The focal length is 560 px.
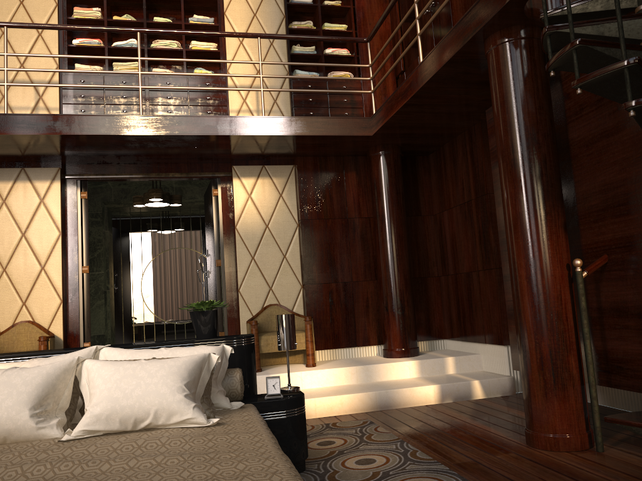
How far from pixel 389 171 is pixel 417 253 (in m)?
0.90

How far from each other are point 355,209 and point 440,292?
1.17 meters

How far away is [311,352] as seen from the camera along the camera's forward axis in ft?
15.3

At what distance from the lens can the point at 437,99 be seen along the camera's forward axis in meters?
4.01

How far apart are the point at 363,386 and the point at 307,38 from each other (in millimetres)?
2950

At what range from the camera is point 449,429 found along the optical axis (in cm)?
333

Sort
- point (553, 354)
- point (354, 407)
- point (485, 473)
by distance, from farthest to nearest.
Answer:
point (354, 407)
point (553, 354)
point (485, 473)

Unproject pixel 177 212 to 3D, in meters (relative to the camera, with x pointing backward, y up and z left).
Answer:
(-6.95, 0.35, 1.79)

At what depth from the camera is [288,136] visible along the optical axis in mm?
4650

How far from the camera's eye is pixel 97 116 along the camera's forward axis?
4.29m

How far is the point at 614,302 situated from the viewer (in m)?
2.77

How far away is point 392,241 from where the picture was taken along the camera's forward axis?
16.4 ft

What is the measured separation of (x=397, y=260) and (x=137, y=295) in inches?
135

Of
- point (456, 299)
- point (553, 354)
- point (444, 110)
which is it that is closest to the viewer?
point (553, 354)

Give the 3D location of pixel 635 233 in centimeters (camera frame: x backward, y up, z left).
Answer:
(-263, 3, -149)

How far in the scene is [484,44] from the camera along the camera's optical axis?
3.15m

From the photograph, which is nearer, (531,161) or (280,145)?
(531,161)

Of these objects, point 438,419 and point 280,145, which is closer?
point 438,419

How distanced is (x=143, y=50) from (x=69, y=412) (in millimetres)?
4113

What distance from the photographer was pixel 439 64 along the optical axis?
3.48 meters

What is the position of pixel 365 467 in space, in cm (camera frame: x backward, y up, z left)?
(-267, -109, -22)

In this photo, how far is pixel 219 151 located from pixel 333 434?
2.70 meters

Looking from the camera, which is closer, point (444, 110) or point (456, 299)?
point (444, 110)
